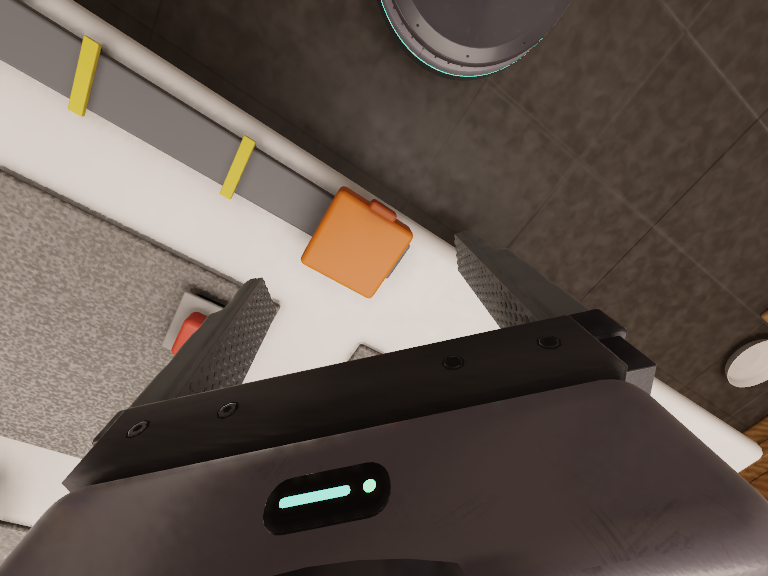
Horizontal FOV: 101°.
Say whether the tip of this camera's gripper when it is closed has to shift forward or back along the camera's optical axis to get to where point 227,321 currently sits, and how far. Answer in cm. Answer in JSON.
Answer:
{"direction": "back", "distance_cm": 4.8}

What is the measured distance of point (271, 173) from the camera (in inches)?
11.02

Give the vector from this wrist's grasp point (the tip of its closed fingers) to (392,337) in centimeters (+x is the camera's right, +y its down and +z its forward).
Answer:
(2.3, 6.7, 19.4)

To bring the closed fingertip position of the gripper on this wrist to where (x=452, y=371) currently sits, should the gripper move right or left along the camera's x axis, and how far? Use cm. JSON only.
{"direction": "right", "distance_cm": 2.7}

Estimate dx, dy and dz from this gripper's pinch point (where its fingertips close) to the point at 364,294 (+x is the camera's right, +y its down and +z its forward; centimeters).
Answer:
(-0.6, 1.4, 11.4)

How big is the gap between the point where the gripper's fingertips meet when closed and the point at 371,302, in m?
0.174

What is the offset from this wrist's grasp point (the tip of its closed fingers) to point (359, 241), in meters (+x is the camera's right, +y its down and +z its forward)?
(-0.009, -0.032, 0.091)

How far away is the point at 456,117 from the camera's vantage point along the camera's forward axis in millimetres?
946

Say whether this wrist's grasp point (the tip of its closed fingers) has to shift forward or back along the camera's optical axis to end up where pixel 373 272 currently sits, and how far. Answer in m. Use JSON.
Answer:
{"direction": "forward", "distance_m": 0.105}

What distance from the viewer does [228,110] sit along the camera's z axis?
0.274 m

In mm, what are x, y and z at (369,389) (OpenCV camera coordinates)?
(-3, 21, 66)

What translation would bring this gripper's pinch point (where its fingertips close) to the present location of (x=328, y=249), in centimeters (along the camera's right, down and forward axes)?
(-3.6, -2.6, 9.3)

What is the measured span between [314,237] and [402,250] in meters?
0.078

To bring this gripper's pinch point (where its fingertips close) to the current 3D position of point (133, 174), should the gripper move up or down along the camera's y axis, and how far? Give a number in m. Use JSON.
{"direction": "up", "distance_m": 0.094}

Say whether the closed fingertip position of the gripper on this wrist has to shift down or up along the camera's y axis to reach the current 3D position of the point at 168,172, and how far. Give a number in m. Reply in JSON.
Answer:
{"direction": "up", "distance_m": 0.096}

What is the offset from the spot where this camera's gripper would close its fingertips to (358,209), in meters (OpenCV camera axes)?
(-0.009, -0.057, 0.079)

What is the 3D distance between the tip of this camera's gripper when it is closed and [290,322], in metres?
0.205

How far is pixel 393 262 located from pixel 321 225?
7.1 cm

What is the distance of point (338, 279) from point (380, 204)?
80 millimetres

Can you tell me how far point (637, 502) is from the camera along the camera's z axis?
39mm
